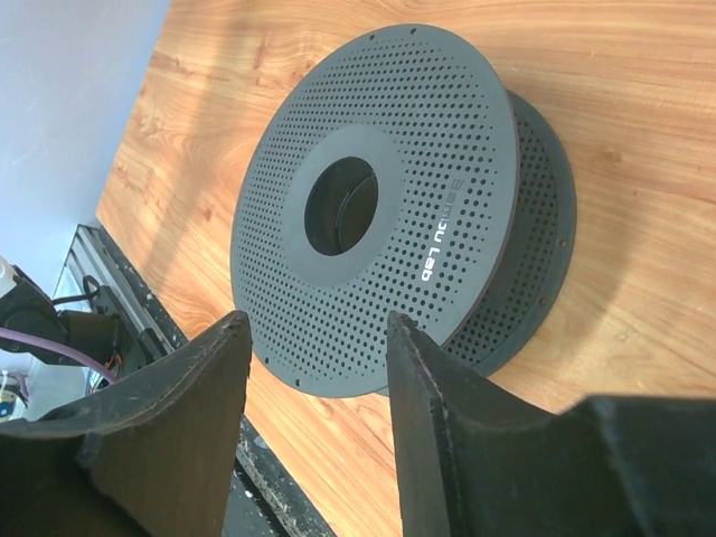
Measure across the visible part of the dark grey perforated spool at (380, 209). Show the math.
True size ≈ 19.4 cm
Edges: (232, 235), (550, 180)
Size in the image = sqrt((550 - 232)^2 + (235 - 180)^2) = 323 px
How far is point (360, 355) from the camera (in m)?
0.223
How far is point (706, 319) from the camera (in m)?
0.188
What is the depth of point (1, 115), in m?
0.671
